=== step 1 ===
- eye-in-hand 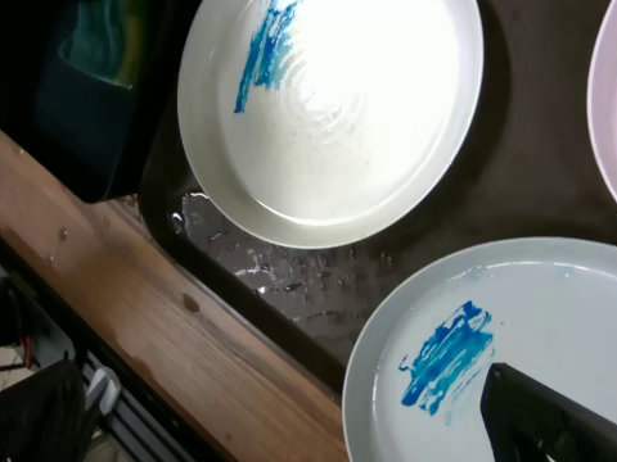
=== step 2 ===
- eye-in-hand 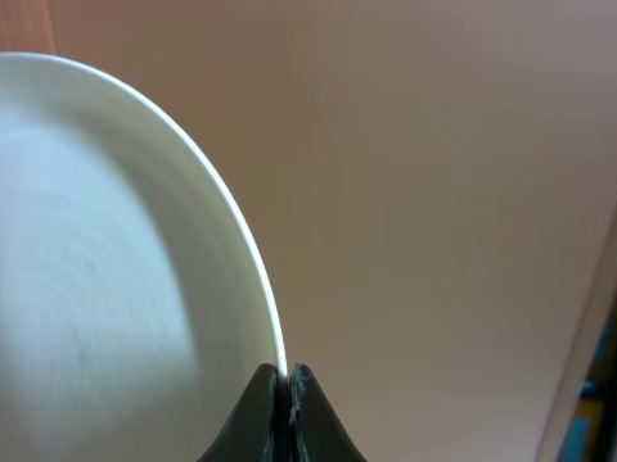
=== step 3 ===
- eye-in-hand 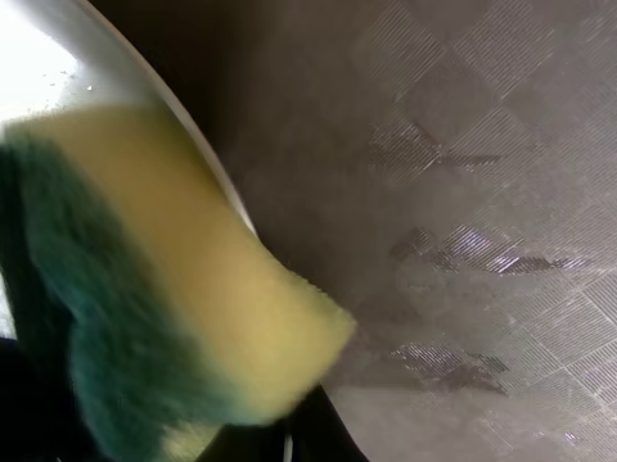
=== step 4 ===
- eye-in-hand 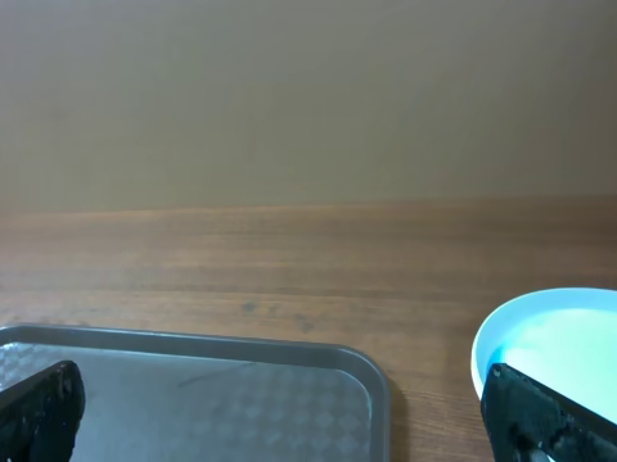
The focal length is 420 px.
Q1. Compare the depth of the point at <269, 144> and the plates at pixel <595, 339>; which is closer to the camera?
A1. plates at pixel <595, 339>

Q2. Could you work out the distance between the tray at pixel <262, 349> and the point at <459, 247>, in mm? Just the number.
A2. 265

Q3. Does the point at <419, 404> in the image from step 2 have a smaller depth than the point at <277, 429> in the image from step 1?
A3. no

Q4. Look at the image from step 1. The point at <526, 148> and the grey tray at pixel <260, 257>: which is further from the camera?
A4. grey tray at pixel <260, 257>

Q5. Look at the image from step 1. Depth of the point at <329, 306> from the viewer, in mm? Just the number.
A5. 262

